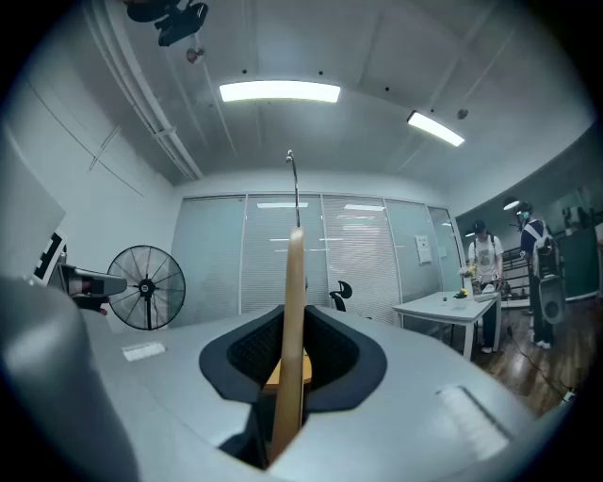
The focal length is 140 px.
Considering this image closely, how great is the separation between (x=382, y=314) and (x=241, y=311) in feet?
5.812

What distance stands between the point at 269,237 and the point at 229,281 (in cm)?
73.3

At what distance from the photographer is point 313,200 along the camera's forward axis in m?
1.981

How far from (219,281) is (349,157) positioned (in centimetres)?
279.2

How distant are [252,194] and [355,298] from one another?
1959 millimetres

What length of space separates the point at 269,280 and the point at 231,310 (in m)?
0.598

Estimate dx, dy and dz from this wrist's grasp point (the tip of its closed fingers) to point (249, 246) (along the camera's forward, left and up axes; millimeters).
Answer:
(1625, 632, -51)

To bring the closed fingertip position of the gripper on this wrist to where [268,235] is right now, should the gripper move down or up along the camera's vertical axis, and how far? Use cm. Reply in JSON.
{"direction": "up", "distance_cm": 8.0}

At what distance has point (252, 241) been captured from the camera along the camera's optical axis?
5.748 feet

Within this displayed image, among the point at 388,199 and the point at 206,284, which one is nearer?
the point at 206,284

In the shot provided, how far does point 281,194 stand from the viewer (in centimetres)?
196.6

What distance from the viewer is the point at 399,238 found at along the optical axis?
1.938 metres

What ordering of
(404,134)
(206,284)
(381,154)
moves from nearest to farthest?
1. (206,284)
2. (404,134)
3. (381,154)

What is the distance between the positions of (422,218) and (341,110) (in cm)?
228.6

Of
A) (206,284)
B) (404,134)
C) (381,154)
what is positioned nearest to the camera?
(206,284)

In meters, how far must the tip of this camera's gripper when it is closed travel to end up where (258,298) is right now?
1.672

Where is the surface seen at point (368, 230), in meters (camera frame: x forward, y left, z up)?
(1.926, -0.979, 0.111)

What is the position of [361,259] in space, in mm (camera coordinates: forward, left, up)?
(1792, -806, -284)

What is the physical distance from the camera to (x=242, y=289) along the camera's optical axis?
1579 mm

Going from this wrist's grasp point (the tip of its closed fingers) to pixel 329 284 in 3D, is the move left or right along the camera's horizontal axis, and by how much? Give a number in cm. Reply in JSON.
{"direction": "right", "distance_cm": 35.8}

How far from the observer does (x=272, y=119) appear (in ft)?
6.065

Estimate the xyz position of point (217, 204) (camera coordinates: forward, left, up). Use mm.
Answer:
(1862, 1193, 478)

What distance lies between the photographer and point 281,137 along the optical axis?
218.8 cm

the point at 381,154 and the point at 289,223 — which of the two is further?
the point at 381,154

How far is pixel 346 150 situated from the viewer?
7.605ft

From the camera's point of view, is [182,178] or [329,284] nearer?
[329,284]

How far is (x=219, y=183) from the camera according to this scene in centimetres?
195.8
